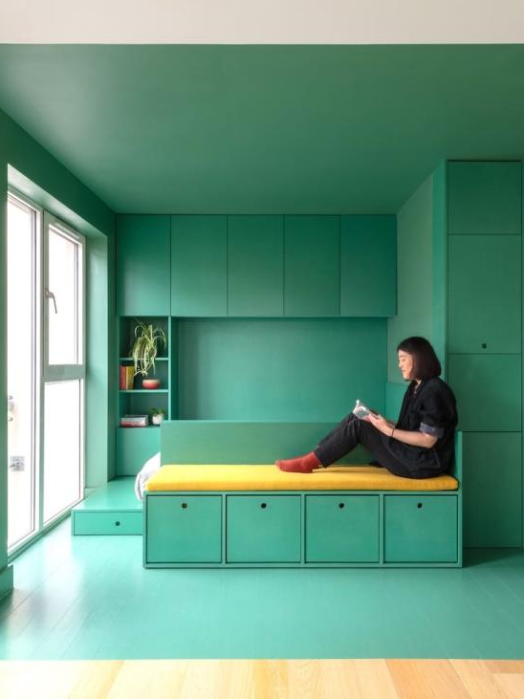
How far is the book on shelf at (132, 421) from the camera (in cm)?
605.5
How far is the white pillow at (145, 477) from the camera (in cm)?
481.6
